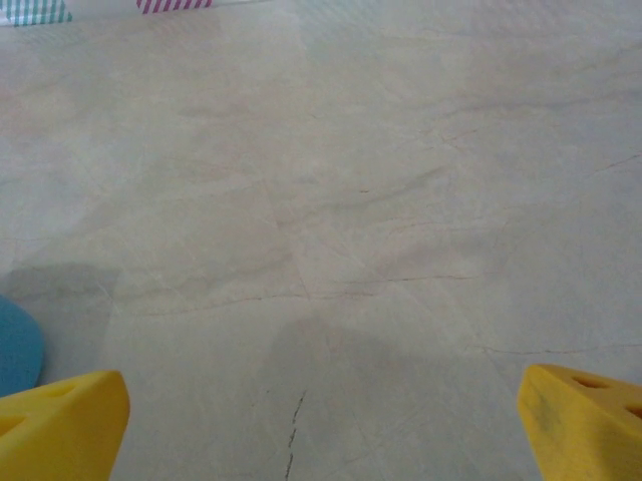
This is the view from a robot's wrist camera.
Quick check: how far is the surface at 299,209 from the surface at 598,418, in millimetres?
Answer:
165 mm
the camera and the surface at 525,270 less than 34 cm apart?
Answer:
Yes
